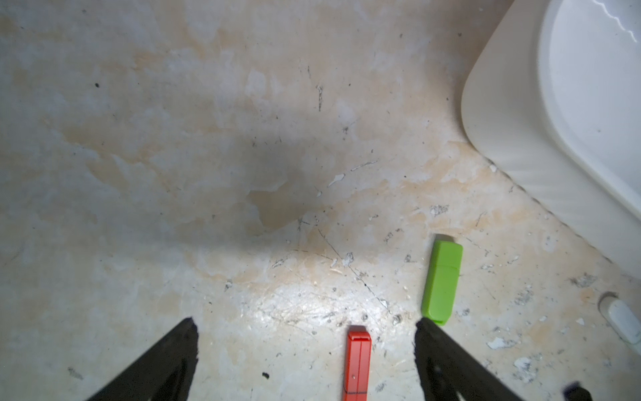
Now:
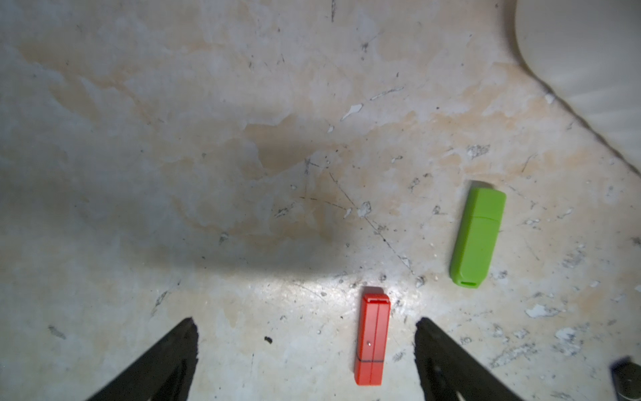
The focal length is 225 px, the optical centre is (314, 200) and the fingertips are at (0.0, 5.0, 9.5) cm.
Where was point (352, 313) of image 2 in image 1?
[339, 349]
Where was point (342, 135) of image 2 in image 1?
[328, 199]
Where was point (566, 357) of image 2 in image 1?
[525, 384]
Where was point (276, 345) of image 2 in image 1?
[272, 380]
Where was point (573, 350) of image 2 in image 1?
[530, 377]
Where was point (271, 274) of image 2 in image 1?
[269, 316]
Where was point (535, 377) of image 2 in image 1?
out of view
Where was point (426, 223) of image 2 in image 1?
[400, 269]
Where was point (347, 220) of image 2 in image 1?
[333, 269]
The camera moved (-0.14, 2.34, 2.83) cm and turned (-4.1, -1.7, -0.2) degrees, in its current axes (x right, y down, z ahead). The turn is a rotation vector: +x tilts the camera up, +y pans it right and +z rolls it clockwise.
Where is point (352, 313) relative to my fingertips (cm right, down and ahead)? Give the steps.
Same point in image 1: (339, 349)
Lens distortion: small, but non-square pixels can throw off triangulation
Estimated depth ~ 14.5 cm
Right of the camera ~ 2.4 cm
Down from the camera ~ 6.8 cm
From the fingertips = (right, down, depth) - fingertips = (2.4, 6.8, 14.5) - (0.0, 5.0, 9.5) = (2.4, 1.8, 5.0) cm
Would closing now pinch that exact spot? no
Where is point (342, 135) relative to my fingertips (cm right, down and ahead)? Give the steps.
Same point in image 1: (328, 199)
Lens distortion: small, but non-square pixels can throw off triangulation
Estimated depth ~ 13.2 cm
Right of the camera ~ 1.6 cm
Down from the camera ~ -3.6 cm
From the fingertips = (right, down, depth) - fingertips = (1.6, -3.6, 13.2) - (0.0, 5.0, 9.5) = (1.6, -8.6, 3.7) cm
Would closing now pinch that exact spot? no
